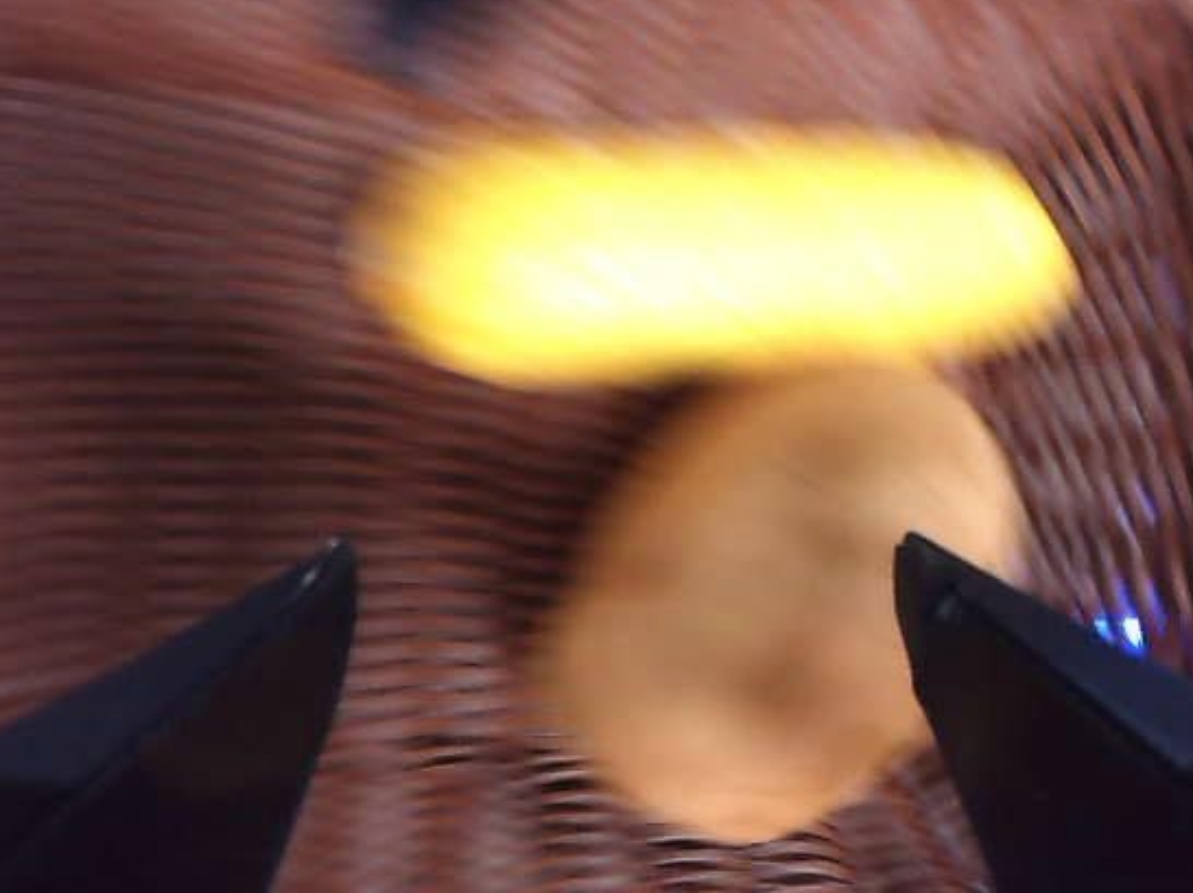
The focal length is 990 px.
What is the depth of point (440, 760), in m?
0.20
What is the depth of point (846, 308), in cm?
17.7
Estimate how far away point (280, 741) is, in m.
0.10
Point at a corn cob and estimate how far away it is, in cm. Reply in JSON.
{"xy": [709, 258], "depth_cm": 16.9}
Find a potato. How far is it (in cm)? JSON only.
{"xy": [776, 599], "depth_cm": 17.0}
